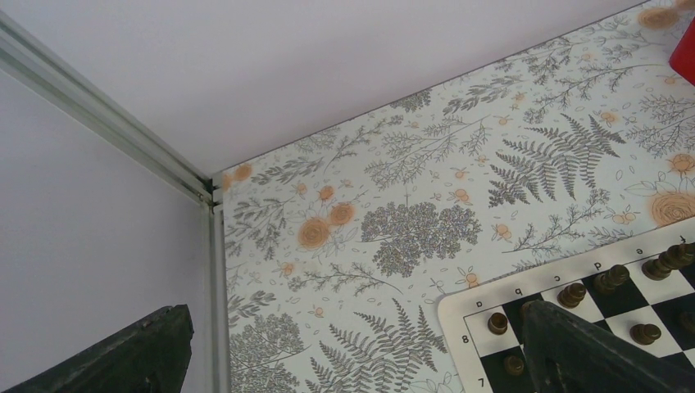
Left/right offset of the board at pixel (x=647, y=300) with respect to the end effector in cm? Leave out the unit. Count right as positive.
+25.0

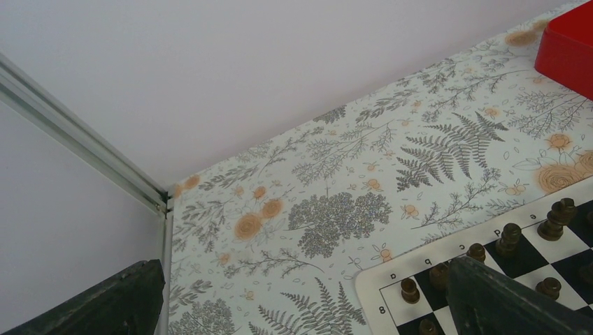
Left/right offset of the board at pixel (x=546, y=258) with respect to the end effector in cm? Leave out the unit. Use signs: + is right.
+22.2

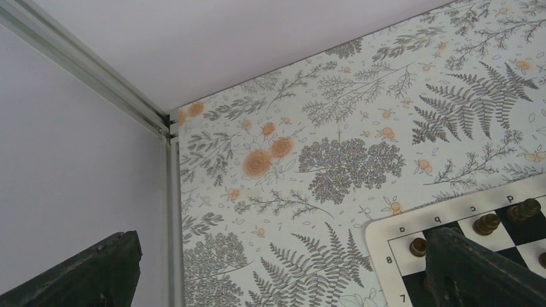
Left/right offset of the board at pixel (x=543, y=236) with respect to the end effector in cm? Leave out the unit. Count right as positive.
+25.1

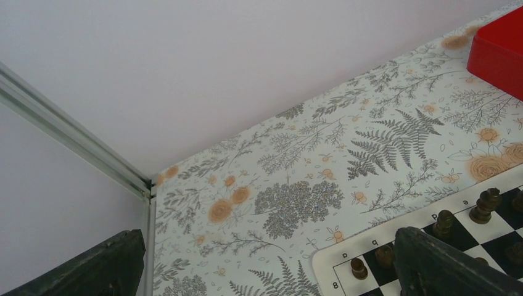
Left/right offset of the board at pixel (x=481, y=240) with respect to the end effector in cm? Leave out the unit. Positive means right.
+22.4

